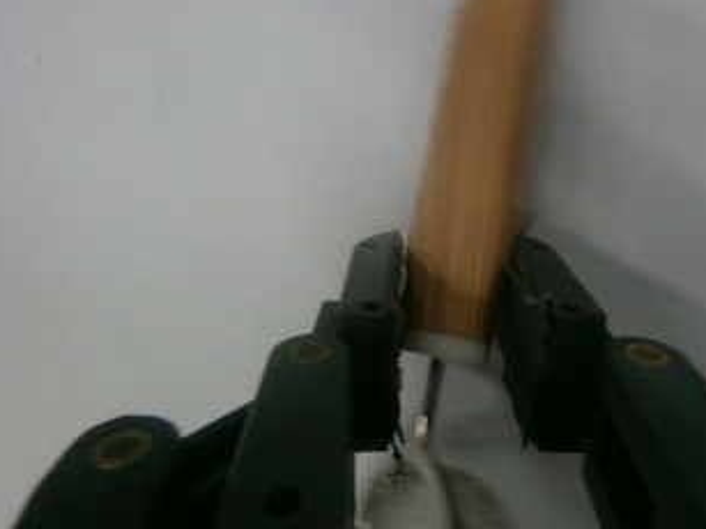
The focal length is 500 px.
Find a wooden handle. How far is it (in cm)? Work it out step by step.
Position in the image: (465, 215)
Opposite edges: (430, 152), (522, 172)
Size in the image = sqrt((522 - 430)^2 + (172 - 152)^2) = 94 px
Actual size: about 1.7 cm
Depth = focal length * actual size / size in the image = 500 * 1.7 / 94 = 9.0 cm
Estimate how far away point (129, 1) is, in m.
0.149
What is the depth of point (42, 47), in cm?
15.7
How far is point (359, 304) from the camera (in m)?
0.077
